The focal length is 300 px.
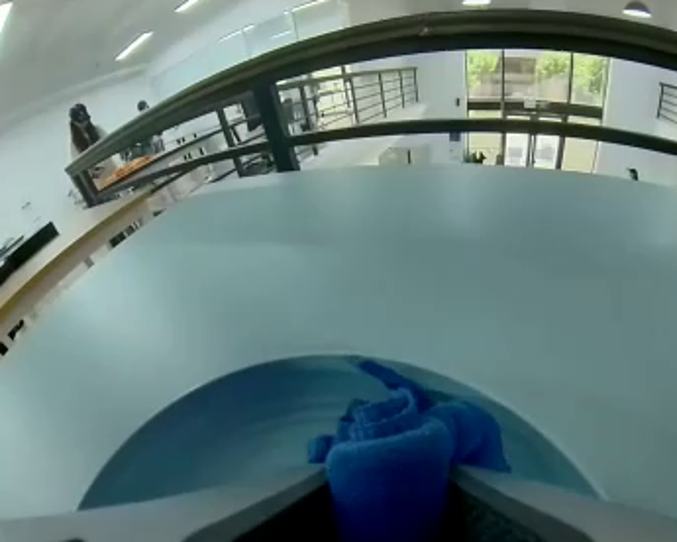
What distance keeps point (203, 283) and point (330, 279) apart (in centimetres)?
15.0

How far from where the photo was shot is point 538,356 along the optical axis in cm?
14.8

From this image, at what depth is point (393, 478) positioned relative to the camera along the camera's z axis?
70 mm

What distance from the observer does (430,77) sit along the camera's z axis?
18.726 feet

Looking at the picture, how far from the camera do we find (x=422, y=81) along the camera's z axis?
5.796 meters

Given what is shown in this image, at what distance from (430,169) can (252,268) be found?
32.1cm

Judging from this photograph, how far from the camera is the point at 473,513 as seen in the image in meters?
0.060

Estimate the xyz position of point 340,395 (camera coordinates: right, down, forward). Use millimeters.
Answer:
(0, 65, 145)

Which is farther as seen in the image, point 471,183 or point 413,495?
point 471,183

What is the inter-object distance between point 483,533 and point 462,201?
0.345 metres

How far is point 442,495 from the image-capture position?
2.77 inches

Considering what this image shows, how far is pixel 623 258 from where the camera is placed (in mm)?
196

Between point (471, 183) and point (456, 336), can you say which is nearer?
point (456, 336)

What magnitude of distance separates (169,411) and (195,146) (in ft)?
8.197

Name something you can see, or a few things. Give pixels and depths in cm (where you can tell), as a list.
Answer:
- cloth [397, 434]: 8.3 cm
- black railing [601, 32]
- plate [201, 427]: 14.1 cm

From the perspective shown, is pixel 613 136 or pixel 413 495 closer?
pixel 413 495

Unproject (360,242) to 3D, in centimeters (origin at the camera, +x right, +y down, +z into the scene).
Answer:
(2.2, -3.0, 30.5)

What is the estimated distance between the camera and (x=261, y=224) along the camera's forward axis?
1.335 feet
